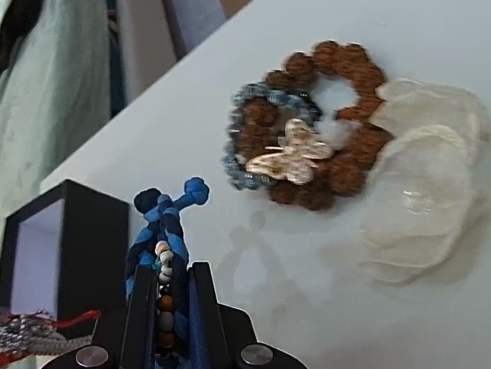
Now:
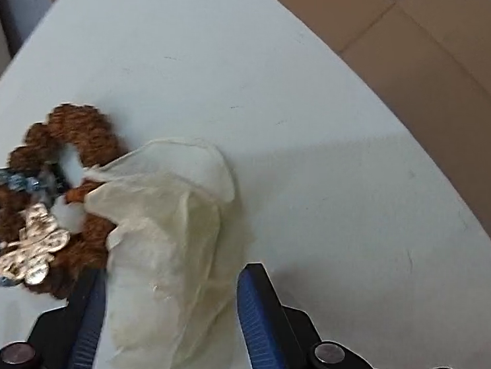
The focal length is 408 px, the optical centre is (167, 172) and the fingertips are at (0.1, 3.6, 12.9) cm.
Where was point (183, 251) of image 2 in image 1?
[470, 159]
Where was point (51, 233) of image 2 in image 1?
[313, 144]
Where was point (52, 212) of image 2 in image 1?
[315, 127]
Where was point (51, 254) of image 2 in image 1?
[313, 161]
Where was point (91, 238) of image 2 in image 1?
[359, 151]
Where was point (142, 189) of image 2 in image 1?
[444, 98]
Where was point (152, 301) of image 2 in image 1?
[421, 205]
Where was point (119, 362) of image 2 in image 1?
[367, 264]
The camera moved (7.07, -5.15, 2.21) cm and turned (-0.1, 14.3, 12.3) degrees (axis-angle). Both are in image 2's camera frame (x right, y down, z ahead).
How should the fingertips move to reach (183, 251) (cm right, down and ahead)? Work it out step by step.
In image 1: (470, 159)
Lens distortion: too large to triangulate
Depth by eye ≈ 12.8 cm
Right of the camera = (x − centre x) × depth / focal length = (183 − 167) × 12.8 / 408 = 0.5 cm
Down from the camera = (y − centre y) × depth / focal length = (251 − 172) × 12.8 / 408 = 2.5 cm
Offset = (right, down, depth) − fingertips = (0.5, 2.5, 12.8) − (0.1, 3.6, 12.9) = (0.4, -1.1, -0.1) cm
Between the fingers? maybe
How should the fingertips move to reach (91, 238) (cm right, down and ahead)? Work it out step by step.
In image 1: (359, 151)
Lens distortion: too large to triangulate
Depth by eye ≈ 16.6 cm
Right of the camera = (x − centre x) × depth / focal length = (91 − 167) × 16.6 / 408 = -3.1 cm
Down from the camera = (y − centre y) × depth / focal length = (238 − 172) × 16.6 / 408 = 2.7 cm
Offset = (right, down, depth) − fingertips = (-3.1, 2.7, 16.6) − (0.1, 3.6, 12.9) = (-3.2, -0.9, 3.7) cm
Between the fingers? no
